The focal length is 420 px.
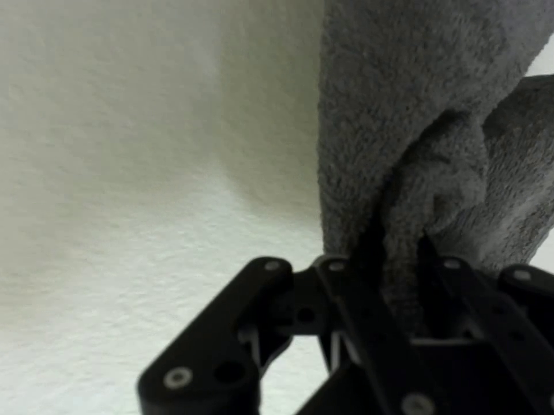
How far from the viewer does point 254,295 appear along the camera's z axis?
0.111 meters

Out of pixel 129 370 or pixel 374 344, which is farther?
pixel 129 370

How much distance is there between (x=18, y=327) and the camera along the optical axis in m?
0.252

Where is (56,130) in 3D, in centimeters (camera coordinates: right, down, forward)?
(-10.9, -3.8, 22.2)

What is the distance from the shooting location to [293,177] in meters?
0.257

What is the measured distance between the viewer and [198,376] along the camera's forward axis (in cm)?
8.6

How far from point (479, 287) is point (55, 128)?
20.8 centimetres

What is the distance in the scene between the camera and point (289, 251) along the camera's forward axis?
27.1cm

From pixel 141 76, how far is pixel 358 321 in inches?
7.07

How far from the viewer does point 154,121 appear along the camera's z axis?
0.755ft

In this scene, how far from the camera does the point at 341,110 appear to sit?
13.2 cm

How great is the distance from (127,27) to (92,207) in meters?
0.095

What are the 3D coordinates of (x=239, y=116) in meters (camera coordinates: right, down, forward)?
(-0.020, -0.051, 0.238)

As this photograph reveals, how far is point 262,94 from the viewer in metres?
0.237

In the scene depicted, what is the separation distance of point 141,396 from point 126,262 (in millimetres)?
181

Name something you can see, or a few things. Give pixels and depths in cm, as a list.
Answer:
- grey towel [405,103]: 13.0 cm

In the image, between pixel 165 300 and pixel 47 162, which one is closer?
pixel 47 162
